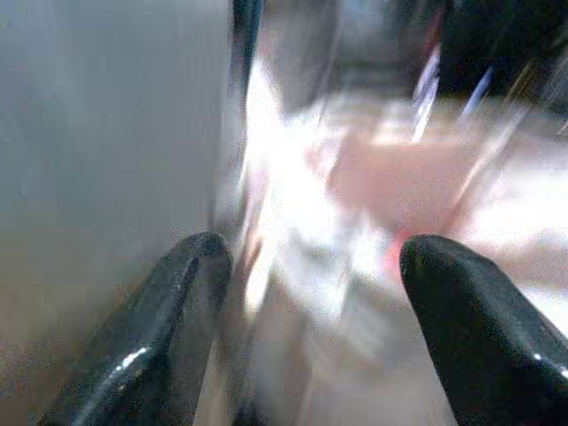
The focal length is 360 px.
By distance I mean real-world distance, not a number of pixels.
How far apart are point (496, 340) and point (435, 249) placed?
29 mm

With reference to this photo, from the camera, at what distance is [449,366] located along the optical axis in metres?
0.078

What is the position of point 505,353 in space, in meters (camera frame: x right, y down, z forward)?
(0.037, 0.023, 0.061)

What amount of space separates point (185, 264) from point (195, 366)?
2.2 centimetres

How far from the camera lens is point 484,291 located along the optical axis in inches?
2.67

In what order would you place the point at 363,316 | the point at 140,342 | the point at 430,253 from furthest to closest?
the point at 363,316 > the point at 430,253 > the point at 140,342

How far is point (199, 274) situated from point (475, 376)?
0.059 metres

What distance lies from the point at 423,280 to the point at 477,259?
0.017m

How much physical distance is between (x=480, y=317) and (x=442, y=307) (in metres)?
0.015

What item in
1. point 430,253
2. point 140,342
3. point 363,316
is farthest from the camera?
point 363,316

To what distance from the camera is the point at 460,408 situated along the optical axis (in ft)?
0.241

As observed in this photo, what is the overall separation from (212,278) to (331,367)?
0.278m

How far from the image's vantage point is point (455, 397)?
75 mm

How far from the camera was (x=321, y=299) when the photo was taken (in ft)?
0.975

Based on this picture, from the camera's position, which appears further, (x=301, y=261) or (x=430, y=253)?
(x=301, y=261)

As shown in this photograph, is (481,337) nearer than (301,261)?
Yes

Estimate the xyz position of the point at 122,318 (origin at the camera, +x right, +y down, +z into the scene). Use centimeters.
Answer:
(-2.9, 1.8, 6.4)

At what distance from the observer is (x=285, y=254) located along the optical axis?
33.2 centimetres

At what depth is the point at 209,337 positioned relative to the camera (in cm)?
8.7

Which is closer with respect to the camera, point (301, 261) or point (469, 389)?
point (469, 389)

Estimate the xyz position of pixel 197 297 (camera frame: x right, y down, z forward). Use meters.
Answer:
(-0.019, 0.017, 0.077)

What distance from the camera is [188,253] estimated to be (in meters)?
0.079

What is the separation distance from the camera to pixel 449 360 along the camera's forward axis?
0.078 m
